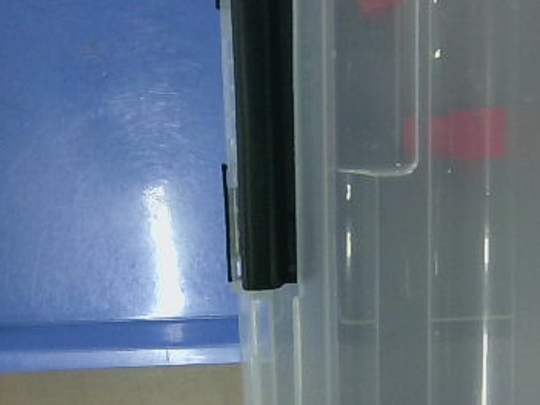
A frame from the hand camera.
[request] I'd like to know how much farther the surface at (80, 103) is than the surface at (245, 327) from where the camera is. Roughly is fine.
[reply] roughly 16 cm
[request] Guess how far the surface at (19, 279) is from the lens. Roughly is fine.
[reply] roughly 50 cm
[request] At what distance from the camera does the surface at (166, 330) appear? Roughly is fine.
[reply] roughly 49 cm
[request] How far back from the lens is the surface at (37, 34)? Roughly is fine.
[reply] roughly 48 cm
[request] For this image, determine the depth of the surface at (239, 404). Roughly is fine.
[reply] roughly 50 cm
[request] Tell me how far into the scene the surface at (85, 125) sits, measured from the camera. Roughly is fine.
[reply] roughly 48 cm
[request] Find the distance between the surface at (19, 279) and the surface at (239, 404). Roughly is fine.
[reply] roughly 17 cm
[request] Distance between the surface at (37, 34) and the surface at (85, 125) please
Roughly is fine.
[reply] roughly 7 cm
